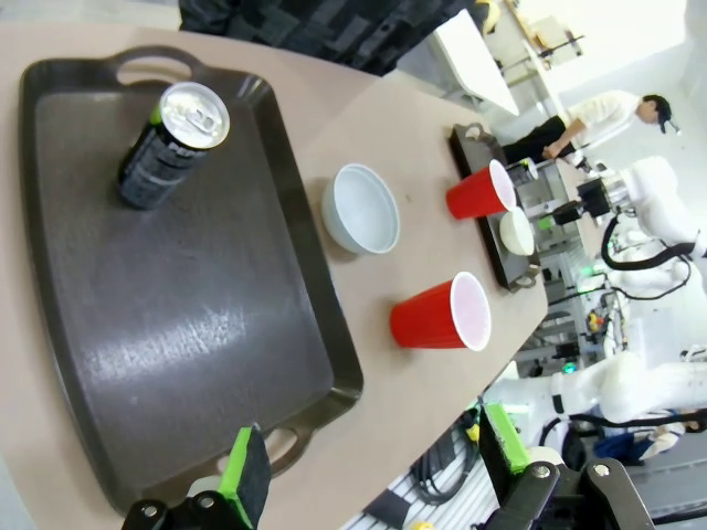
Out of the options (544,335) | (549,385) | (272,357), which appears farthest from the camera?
(544,335)

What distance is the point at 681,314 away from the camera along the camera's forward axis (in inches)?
95.85

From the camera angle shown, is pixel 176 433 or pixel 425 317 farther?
pixel 425 317

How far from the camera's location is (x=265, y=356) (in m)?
0.387

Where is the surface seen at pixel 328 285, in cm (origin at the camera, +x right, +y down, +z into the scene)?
(-1.8, 1.3, 43.1)

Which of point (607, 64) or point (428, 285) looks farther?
point (607, 64)

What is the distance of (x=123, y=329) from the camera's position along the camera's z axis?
289 mm

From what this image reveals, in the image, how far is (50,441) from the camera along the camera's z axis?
221 mm

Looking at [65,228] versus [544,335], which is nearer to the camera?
[65,228]

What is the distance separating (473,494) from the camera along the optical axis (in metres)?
0.954

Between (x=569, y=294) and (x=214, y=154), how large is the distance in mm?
2689

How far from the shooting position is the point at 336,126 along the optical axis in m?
0.555

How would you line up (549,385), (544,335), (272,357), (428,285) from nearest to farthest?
(272,357), (428,285), (549,385), (544,335)

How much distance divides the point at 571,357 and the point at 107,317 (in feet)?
9.590

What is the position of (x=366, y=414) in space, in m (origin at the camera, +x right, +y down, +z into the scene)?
(0.026, 0.171, 0.466)

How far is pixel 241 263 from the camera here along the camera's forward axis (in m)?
0.388

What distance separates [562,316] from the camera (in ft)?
8.338

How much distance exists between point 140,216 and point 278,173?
167 millimetres

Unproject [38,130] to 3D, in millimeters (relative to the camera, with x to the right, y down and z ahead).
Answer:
(-259, -121, 252)

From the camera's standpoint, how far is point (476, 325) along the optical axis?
0.491 meters

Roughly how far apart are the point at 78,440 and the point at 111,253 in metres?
0.152

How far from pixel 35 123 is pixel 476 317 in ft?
1.735

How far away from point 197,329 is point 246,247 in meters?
0.101
